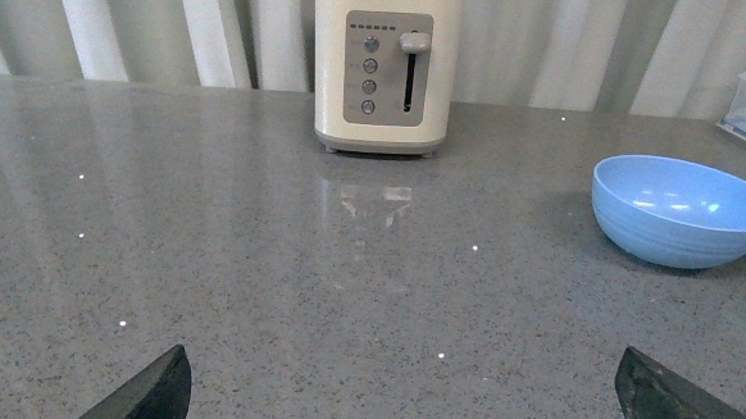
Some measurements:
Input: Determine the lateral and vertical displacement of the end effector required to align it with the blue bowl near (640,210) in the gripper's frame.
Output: 8.0 inches to the right, 3.4 inches down
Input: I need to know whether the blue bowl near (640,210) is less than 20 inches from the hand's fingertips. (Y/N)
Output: Y
